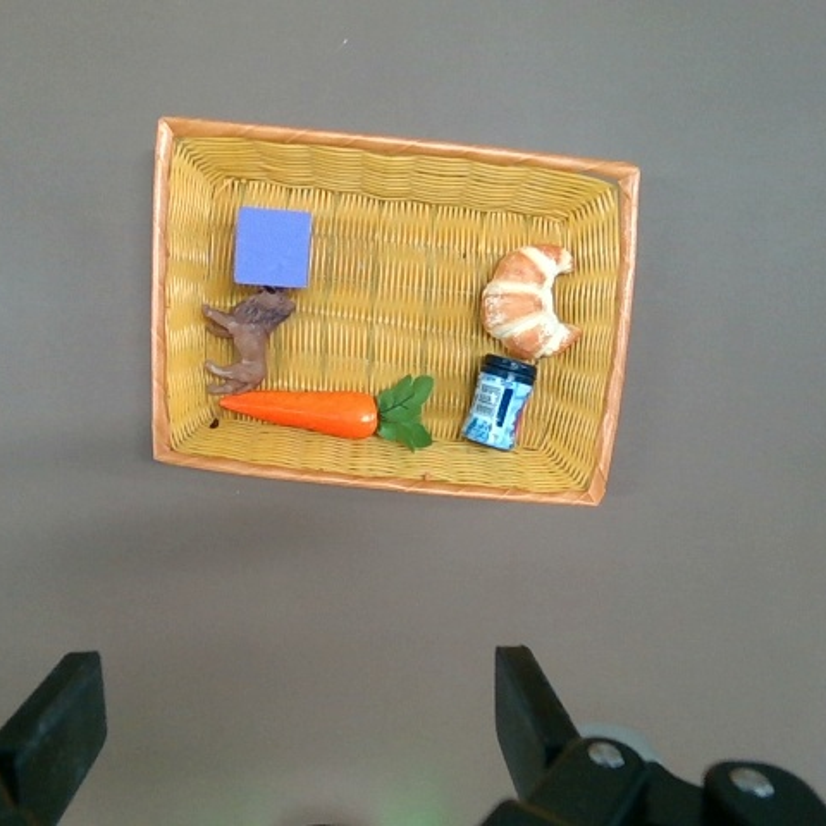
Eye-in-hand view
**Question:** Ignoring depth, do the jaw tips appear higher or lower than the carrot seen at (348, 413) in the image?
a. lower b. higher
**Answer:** a

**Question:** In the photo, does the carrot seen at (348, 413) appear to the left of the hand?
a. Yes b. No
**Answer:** b

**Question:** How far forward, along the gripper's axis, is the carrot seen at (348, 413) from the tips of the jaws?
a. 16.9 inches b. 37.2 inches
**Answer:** a

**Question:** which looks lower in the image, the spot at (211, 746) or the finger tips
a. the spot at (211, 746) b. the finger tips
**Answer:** a

